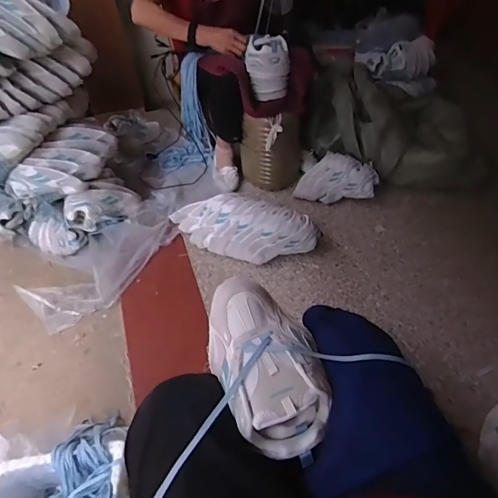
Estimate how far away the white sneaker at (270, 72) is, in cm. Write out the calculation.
Opposite edges: (266, 34), (266, 101)
Real size parallel to the image plane ≈ 20.4 cm
Apparent size = 101 - 34 = 67 px
Focal length ≈ 390 px
Depth = focal length · real size / apparent size = 390 · 20.4 / 67 = 118.7 cm
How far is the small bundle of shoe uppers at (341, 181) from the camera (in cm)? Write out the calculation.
Opposite edges: (299, 179), (374, 195)
Real size parallel to the image plane ≈ 27.2 cm
Apparent size = √((374 - 299)² + (195 - 179)²) = 77 px
Depth = focal length · real size / apparent size = 390 · 27.2 / 77 = 137.8 cm
